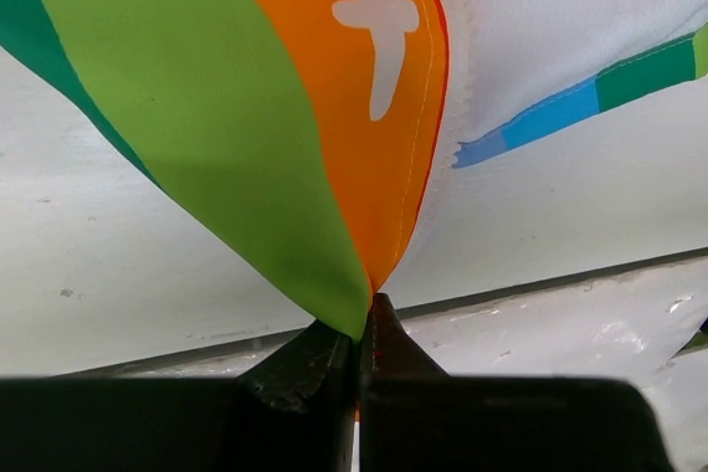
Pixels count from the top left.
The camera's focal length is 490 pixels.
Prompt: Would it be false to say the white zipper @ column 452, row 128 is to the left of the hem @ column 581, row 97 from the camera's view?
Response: no

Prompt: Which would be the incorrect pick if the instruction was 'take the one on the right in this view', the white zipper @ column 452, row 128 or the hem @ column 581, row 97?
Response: the white zipper

